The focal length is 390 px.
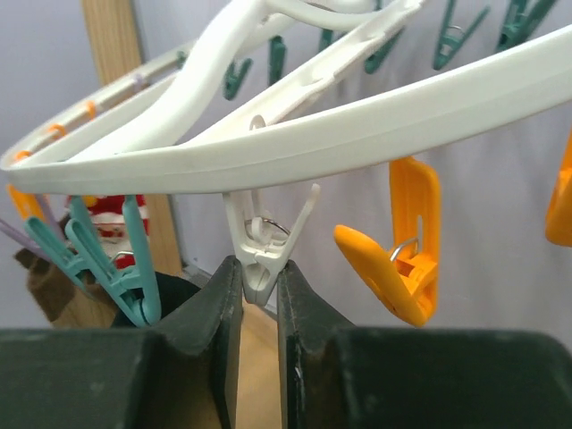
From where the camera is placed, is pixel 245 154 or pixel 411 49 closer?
pixel 245 154

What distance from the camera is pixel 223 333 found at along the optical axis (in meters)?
0.079

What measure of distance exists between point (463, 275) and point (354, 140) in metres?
0.424

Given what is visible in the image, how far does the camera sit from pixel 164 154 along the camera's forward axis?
4.62 inches

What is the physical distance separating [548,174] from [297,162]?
0.368 meters

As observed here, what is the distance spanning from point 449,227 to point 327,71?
0.335m

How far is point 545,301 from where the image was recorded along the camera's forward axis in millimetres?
424

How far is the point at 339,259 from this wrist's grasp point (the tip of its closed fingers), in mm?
436

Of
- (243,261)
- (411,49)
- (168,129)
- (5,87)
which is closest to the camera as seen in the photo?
(243,261)

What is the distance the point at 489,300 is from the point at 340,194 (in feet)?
0.723

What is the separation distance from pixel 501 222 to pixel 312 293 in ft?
1.264

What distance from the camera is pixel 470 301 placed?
1.556 feet

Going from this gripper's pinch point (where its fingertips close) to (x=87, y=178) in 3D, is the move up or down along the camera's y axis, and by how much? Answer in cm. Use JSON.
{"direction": "up", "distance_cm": 3.3}

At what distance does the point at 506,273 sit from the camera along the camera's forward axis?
17.21 inches

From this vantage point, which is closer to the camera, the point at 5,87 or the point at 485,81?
the point at 485,81

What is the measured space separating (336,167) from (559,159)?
0.359m

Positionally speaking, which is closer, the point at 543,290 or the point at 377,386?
the point at 377,386

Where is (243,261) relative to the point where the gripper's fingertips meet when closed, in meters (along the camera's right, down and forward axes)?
(-0.004, -0.004, -0.018)

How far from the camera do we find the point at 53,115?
0.575 meters

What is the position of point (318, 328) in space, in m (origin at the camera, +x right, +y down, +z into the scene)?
(0.007, 0.024, 0.082)

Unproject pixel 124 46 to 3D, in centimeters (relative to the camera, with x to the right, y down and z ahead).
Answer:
(-17.0, -17.7, 39.9)

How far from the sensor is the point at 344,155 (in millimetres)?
103

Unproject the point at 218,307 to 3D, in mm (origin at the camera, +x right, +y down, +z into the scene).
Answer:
(-16, 23, 93)

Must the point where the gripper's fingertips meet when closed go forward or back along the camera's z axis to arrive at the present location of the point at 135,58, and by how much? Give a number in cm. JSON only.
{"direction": "forward", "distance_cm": 26.3}

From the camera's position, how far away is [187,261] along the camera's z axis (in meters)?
0.849

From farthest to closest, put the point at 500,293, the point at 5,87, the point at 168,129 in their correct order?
1. the point at 5,87
2. the point at 500,293
3. the point at 168,129

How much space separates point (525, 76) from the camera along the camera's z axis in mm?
95
